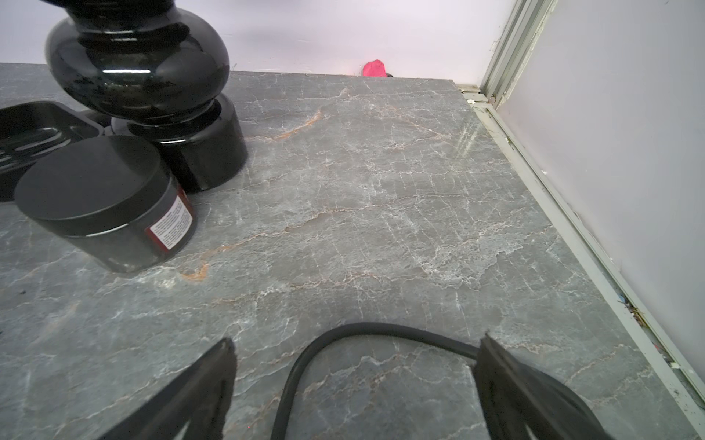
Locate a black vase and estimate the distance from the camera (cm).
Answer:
(152,76), 15.3 cm

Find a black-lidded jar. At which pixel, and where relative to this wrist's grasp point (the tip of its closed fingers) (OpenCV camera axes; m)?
[102,198], offset (-0.142, -0.059, 0.044)

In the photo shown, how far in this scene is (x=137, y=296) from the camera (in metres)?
0.17

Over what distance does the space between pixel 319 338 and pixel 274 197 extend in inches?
4.84

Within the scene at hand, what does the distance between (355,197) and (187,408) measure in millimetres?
185

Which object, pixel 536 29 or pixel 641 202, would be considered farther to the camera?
pixel 536 29

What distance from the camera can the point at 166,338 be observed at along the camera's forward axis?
154 millimetres

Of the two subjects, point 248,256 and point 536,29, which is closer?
point 248,256

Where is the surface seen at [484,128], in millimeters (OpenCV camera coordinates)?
(179, -110, 335)

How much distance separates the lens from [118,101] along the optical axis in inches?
6.07

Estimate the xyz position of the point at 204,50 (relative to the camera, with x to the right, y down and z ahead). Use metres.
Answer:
(-0.103, -0.106, 0.170)

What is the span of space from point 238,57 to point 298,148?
17.6cm

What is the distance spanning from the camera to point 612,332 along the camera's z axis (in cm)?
18.4

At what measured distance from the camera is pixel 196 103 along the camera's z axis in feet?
0.58

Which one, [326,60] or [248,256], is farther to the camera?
[326,60]

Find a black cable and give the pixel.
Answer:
[366, 327]

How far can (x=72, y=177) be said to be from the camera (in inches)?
5.71

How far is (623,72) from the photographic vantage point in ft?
0.82

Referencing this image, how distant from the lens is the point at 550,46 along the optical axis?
34.1 centimetres

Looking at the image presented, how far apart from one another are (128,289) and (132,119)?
0.354 ft
